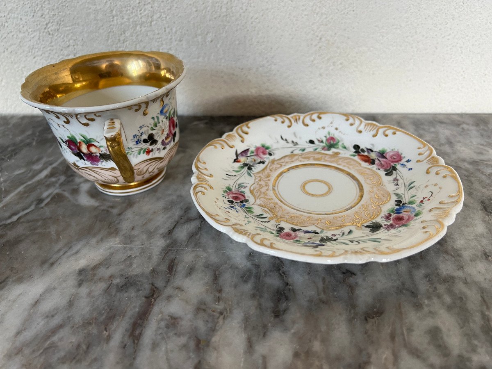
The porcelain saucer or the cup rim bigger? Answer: The porcelain saucer.
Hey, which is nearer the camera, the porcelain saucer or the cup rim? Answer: The cup rim.
